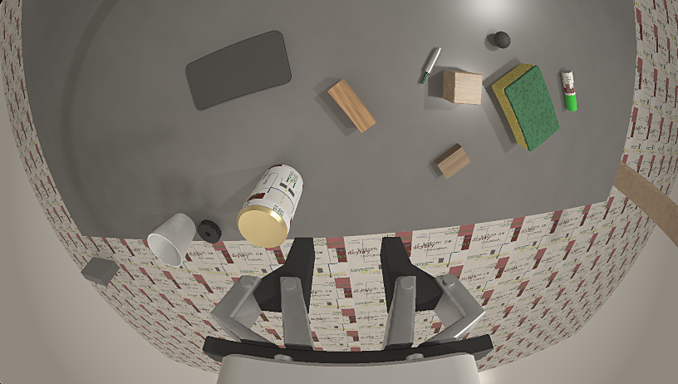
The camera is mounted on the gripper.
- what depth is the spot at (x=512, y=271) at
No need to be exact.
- 1.52 meters
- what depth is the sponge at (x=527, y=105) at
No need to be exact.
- 0.26 meters
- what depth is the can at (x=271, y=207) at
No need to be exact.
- 0.27 meters
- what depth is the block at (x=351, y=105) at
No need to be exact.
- 0.29 meters
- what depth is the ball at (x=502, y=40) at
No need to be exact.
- 0.23 meters
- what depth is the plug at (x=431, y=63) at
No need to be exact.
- 0.27 meters
